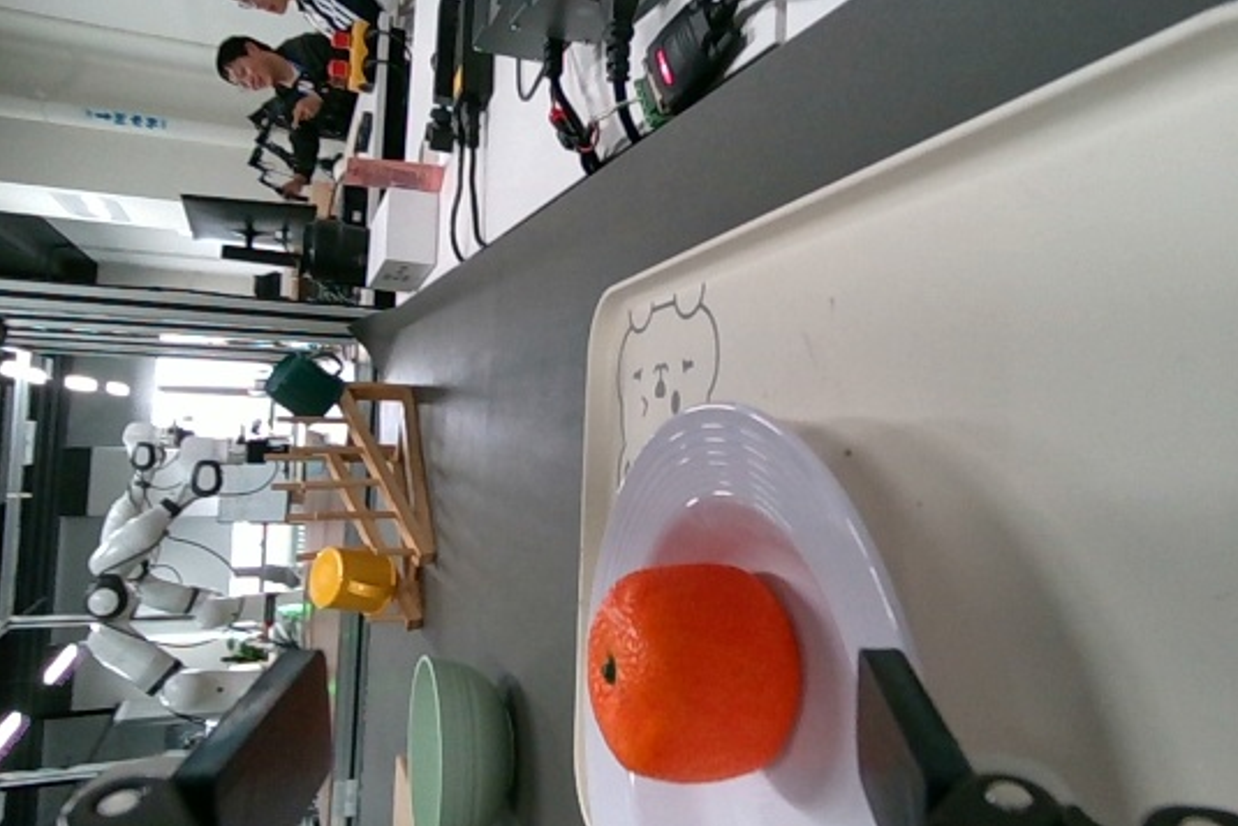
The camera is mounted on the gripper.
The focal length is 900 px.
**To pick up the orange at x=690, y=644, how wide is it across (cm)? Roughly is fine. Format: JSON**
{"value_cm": 7}

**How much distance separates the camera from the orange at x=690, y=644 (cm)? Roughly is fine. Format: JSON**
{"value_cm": 27}

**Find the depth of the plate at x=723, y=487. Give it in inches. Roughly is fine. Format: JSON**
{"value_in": 12}

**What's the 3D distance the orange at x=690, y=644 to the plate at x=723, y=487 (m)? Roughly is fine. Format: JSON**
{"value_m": 0.05}

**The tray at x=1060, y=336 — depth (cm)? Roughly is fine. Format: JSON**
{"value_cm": 20}

